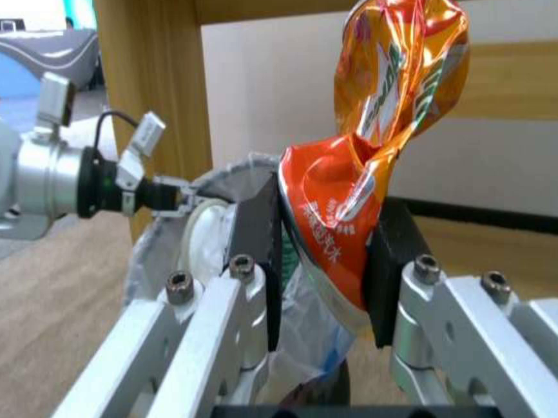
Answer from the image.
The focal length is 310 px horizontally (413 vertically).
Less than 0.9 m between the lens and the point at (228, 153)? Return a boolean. false
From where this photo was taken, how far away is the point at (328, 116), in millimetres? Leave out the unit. 1293
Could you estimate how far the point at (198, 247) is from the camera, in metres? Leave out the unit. 0.388
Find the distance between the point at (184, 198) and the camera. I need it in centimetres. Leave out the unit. 41.7
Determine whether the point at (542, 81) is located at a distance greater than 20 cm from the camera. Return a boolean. true
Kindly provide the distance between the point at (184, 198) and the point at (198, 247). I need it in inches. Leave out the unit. 2.4
